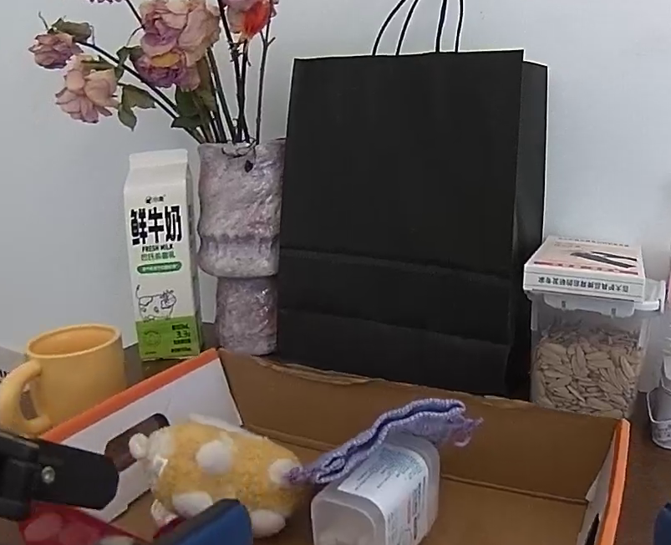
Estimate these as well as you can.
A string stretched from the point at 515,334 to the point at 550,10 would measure 0.338 metres.
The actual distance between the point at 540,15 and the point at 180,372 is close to 0.485 metres.
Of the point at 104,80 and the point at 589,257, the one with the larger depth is the point at 104,80.
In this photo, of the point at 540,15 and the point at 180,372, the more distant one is the point at 540,15.
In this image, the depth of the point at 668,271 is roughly 0.555 metres.
